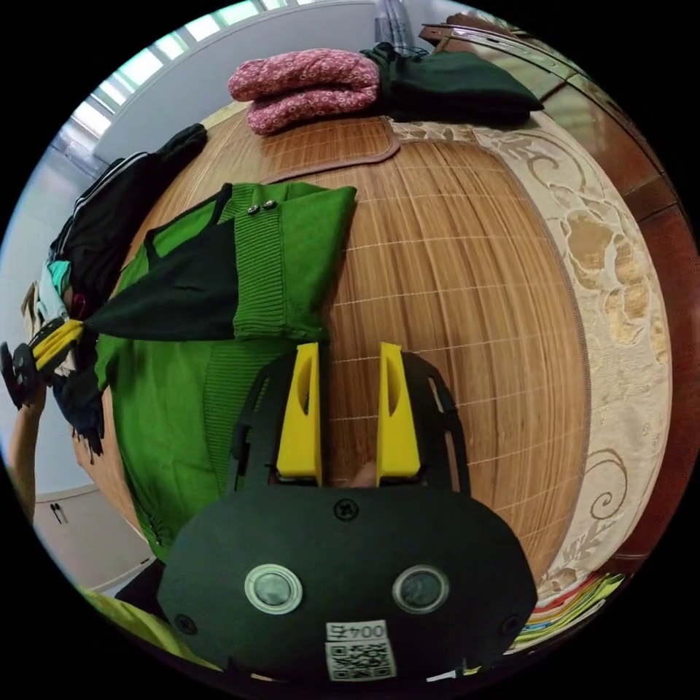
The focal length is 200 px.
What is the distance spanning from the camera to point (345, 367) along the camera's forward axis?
17.7 centimetres

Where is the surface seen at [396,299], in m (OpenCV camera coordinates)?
(0.042, -0.050, 0.176)

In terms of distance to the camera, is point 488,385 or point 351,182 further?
point 351,182

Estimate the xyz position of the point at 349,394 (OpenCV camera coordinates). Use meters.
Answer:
(0.000, 0.035, 0.175)

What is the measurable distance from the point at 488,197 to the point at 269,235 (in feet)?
0.852

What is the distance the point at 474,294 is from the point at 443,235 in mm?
70

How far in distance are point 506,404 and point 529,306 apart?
0.100 meters

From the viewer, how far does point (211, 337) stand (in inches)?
7.32

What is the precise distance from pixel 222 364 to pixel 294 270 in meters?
0.123

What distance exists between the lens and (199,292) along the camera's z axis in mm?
197

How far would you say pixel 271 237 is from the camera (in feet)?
0.597

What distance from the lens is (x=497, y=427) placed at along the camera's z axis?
0.150m

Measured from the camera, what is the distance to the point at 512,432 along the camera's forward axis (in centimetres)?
14.6

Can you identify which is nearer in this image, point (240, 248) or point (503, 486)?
point (503, 486)

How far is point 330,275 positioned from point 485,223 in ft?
0.599

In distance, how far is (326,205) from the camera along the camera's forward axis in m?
0.177

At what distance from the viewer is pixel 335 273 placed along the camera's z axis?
18.6cm

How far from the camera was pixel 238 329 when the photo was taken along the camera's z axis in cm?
17.6

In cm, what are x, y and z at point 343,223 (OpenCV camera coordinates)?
(-0.6, -12.9, 17.5)

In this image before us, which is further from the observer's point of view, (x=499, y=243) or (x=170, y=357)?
(x=170, y=357)

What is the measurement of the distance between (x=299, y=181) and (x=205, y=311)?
7.94 inches
